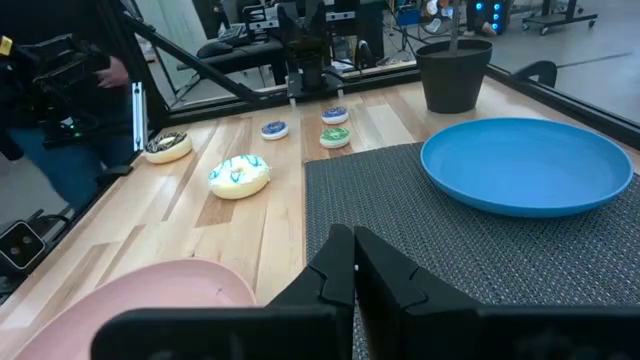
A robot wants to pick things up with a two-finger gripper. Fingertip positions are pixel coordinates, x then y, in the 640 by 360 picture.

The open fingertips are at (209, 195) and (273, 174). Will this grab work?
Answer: Yes

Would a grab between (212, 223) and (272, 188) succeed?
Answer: No

